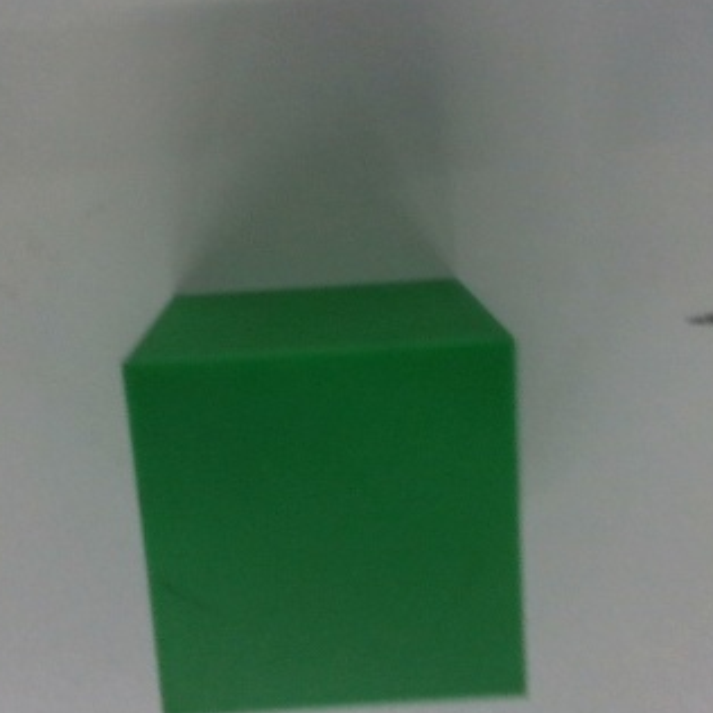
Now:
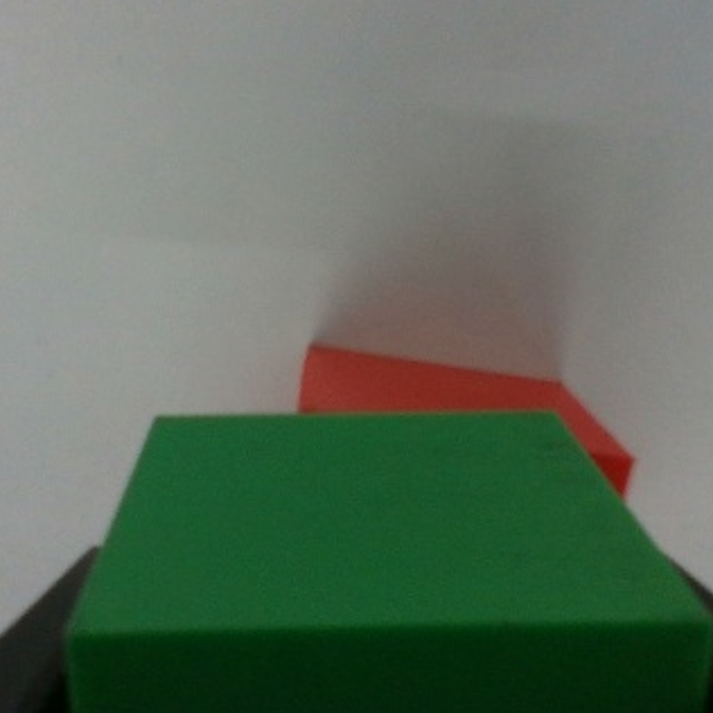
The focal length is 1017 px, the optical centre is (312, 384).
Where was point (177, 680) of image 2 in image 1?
moved
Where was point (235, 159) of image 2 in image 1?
out of view
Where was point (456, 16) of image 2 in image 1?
out of view
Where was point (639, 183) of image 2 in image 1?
out of view
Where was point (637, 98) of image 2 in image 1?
out of view
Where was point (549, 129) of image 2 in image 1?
out of view
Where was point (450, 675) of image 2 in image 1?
moved
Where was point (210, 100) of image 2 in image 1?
out of view
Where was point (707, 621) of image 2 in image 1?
on the gripper
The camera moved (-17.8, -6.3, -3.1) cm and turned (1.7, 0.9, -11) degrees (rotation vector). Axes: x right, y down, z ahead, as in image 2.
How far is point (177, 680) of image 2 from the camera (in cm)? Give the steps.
In image 1: it moved, so can't triangulate
Estimated depth ≈ 7.7 cm
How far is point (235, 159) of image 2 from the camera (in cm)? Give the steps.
In image 1: out of view, so can't triangulate
Estimated depth ≈ 18.3 cm
